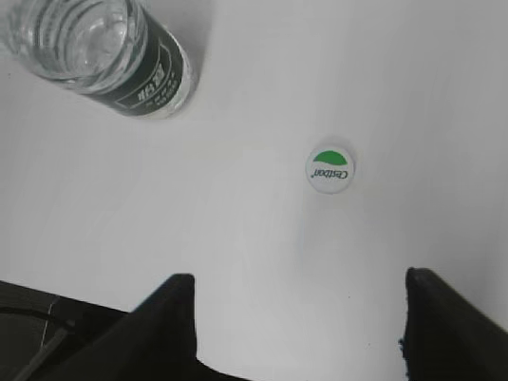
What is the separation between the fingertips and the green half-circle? roughly 7.3 inches
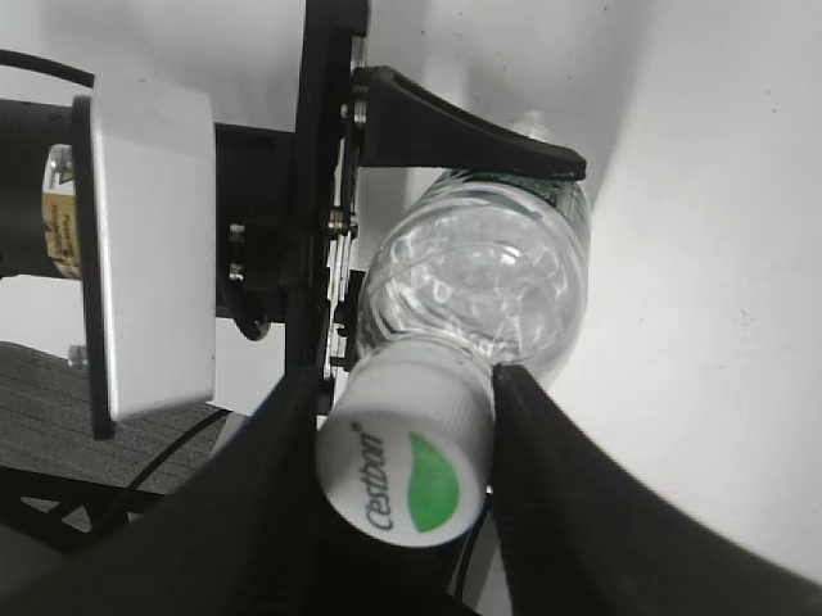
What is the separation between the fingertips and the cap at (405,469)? roughly 0.6 inches
